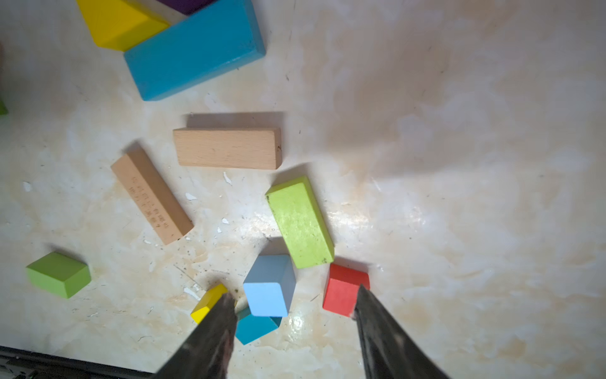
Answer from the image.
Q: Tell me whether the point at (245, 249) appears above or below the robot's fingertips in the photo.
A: Above
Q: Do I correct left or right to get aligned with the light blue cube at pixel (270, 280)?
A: left
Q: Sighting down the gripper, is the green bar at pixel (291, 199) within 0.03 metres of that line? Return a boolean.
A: True
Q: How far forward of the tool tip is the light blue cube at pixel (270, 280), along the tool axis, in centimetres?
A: 4.7
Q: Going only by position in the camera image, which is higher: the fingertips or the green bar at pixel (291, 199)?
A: The green bar at pixel (291, 199)
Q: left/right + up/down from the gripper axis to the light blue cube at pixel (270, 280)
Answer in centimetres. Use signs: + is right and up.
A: (-2.1, -4.1)
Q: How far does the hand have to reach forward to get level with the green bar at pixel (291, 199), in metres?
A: 0.064
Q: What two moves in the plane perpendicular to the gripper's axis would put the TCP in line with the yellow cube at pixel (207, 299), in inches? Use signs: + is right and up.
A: (-3.3, -3.5)
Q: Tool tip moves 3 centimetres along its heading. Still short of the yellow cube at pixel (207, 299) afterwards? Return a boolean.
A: True
